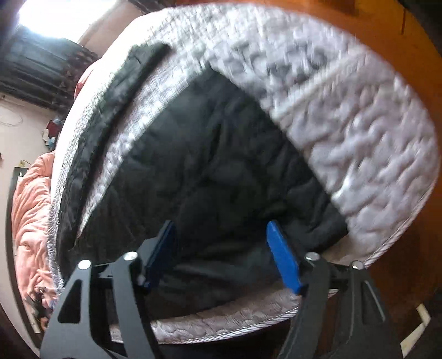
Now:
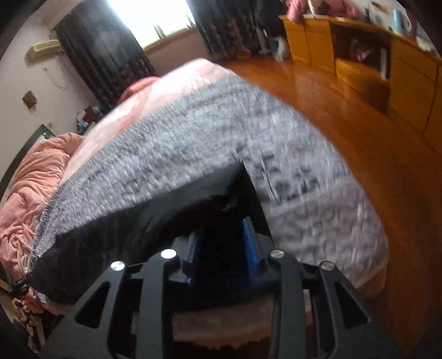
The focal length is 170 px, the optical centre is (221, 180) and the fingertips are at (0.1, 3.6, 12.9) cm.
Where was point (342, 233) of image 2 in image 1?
[392, 120]
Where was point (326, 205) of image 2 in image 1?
[355, 79]
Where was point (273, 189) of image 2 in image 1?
[267, 78]
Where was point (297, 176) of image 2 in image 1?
[293, 53]
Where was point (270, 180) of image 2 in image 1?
[256, 70]
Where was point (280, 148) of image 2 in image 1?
[255, 34]
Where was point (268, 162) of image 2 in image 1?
[245, 52]
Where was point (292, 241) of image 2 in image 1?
[330, 143]
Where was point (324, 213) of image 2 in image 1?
[359, 89]
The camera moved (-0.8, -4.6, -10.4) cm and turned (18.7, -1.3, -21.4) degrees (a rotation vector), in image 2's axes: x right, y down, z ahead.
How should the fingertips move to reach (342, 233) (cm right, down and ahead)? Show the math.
Same point in image 1: (392, 120)
Lens distortion: too large to triangulate
Depth by eye ≈ 19.4 cm
Right of the camera ≈ 17.7 cm
Down from the camera ≈ 7.7 cm
From the fingertips = (right, down, depth) - fingertips = (17.7, 7.7, 19.4) - (0.1, 3.6, 12.9) = (17.6, 4.1, 6.5) cm
Between the fingers? no
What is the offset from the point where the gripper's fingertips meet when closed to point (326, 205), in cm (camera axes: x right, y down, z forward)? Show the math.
Same point in image 1: (355, 79)
Lens distortion: too large to triangulate
Depth by eye ≈ 22.6 cm
Right of the camera ≈ 16.4 cm
Down from the camera ≈ 3.8 cm
From the fingertips = (right, down, depth) - fingertips = (16.4, 3.8, 22.6) - (0.1, 3.6, 12.9) = (16.3, 0.2, 9.7) cm
Between the fingers? no
